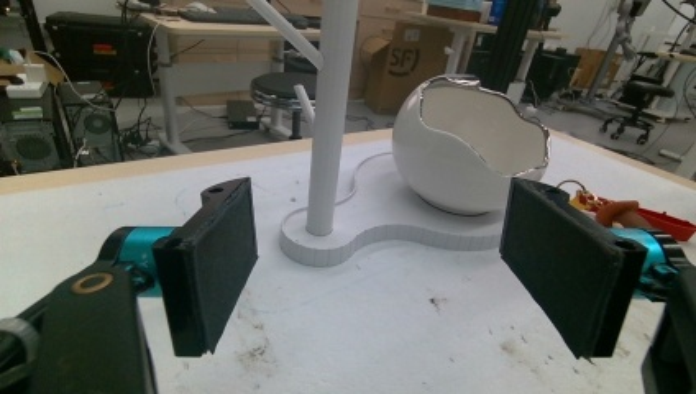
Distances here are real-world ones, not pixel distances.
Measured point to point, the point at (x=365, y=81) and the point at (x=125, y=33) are one hundred sixty-four centimetres apart.
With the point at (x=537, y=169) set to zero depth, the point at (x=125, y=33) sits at one hundred eighty centimetres.
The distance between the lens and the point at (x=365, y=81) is two hundred eighty-four centimetres.
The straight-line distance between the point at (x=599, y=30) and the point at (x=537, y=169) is four hundred sixty centimetres.
